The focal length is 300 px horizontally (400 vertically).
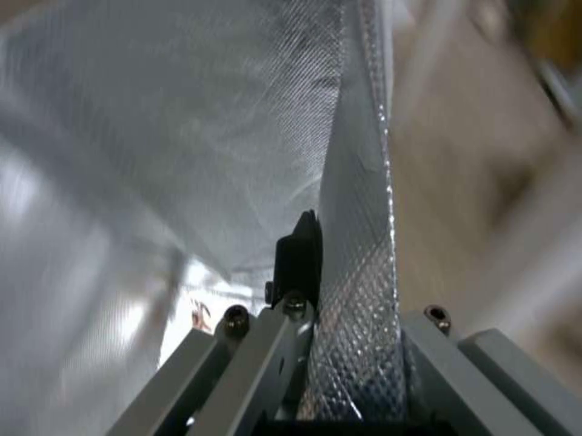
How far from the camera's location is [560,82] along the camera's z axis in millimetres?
1028

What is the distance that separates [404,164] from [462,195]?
13.3cm

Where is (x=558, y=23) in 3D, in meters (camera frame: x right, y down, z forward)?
(1.147, -0.638, 1.258)

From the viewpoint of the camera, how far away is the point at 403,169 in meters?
0.64

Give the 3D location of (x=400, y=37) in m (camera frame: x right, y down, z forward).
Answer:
(0.351, -0.449, 0.954)

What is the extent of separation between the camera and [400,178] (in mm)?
622

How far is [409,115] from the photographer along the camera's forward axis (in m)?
0.76

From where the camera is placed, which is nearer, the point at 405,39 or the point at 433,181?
the point at 433,181

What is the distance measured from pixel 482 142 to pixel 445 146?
129mm

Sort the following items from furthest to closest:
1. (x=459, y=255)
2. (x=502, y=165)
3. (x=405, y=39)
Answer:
(x=405, y=39), (x=502, y=165), (x=459, y=255)

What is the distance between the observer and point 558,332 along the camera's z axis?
485 mm

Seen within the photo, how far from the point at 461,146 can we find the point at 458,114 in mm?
126

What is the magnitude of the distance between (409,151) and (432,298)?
0.30 m

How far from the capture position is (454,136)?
75.7 cm

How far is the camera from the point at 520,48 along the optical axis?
3.970ft

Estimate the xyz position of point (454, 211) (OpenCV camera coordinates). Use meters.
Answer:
(0.334, -0.014, 0.604)

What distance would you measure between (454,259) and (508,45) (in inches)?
41.78

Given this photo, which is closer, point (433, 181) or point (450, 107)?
point (433, 181)

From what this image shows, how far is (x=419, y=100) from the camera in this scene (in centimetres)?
80.7

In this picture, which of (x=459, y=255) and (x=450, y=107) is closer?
(x=459, y=255)

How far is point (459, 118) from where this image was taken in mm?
809

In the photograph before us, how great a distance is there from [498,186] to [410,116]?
239 mm

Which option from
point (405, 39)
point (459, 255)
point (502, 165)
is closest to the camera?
point (459, 255)
